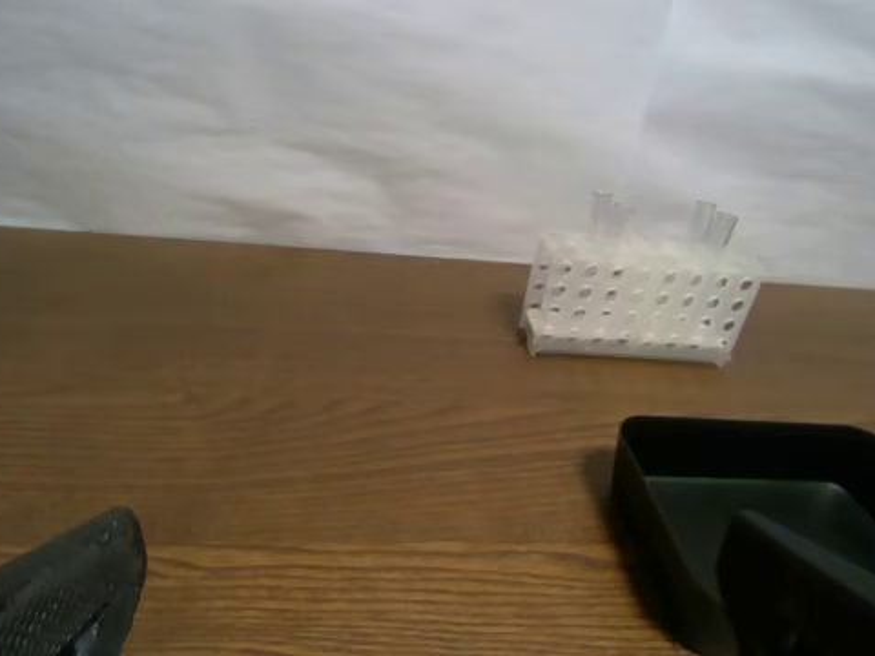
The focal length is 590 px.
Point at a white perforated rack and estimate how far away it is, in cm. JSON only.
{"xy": [631, 297], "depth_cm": 48.7}
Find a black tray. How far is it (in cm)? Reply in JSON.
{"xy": [823, 476], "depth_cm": 38.6}
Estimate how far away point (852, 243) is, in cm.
69.2
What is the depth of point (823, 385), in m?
0.512
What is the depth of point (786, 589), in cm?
7.5
